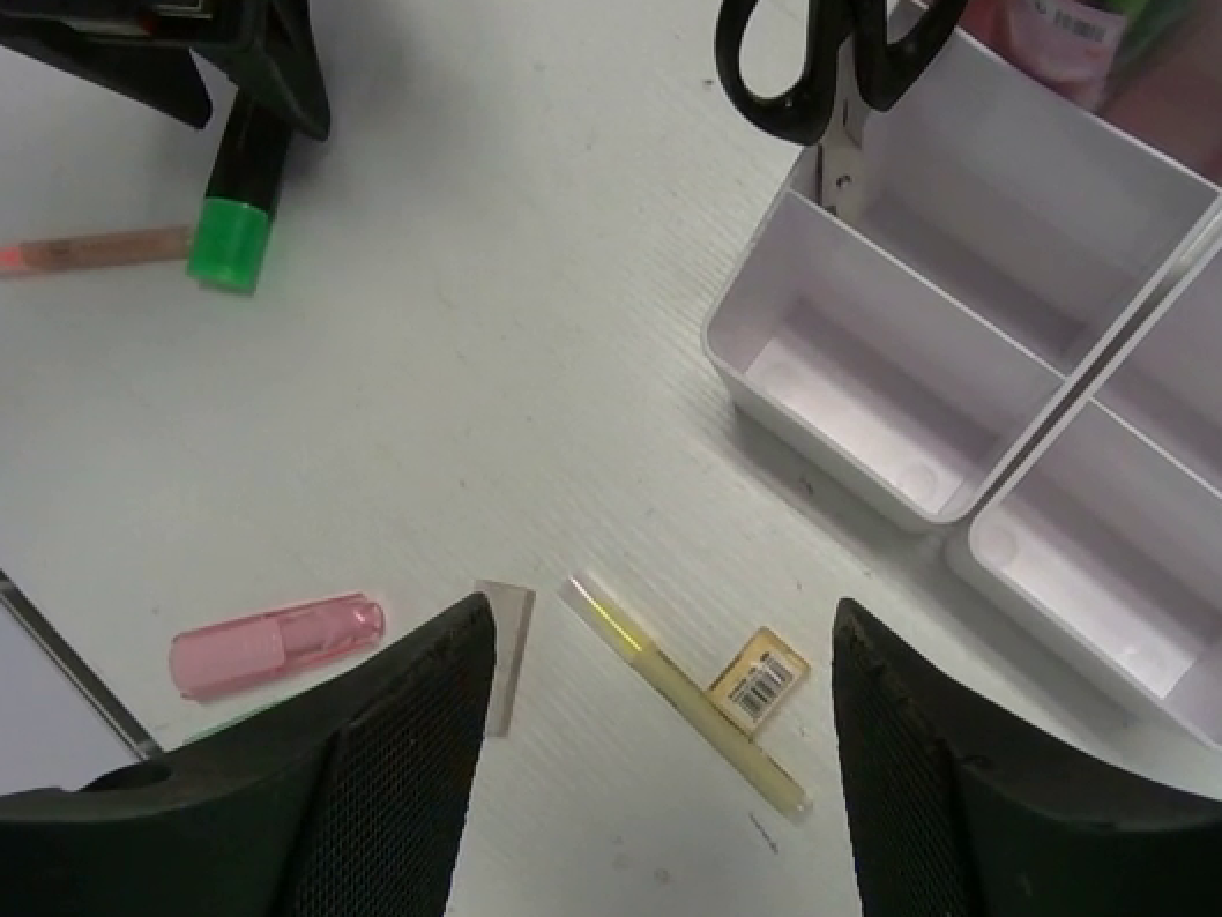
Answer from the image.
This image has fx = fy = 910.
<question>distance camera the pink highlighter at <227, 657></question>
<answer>34.7 centimeters</answer>
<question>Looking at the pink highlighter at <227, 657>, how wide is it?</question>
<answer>2.4 centimeters</answer>
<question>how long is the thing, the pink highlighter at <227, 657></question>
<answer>8.7 centimeters</answer>
